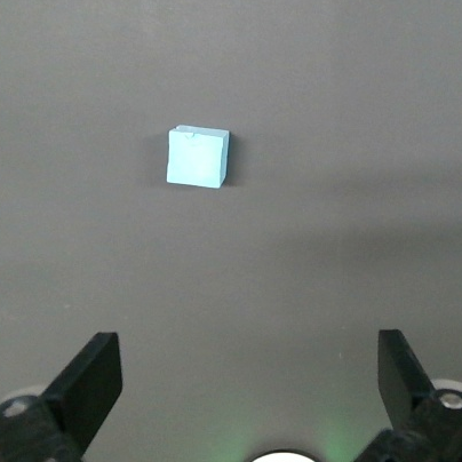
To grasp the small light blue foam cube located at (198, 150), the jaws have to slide left.
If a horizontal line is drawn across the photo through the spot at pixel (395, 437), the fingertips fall above it.
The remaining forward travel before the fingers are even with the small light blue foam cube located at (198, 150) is 33.5 centimetres.
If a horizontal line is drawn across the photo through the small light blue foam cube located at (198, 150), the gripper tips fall below it.
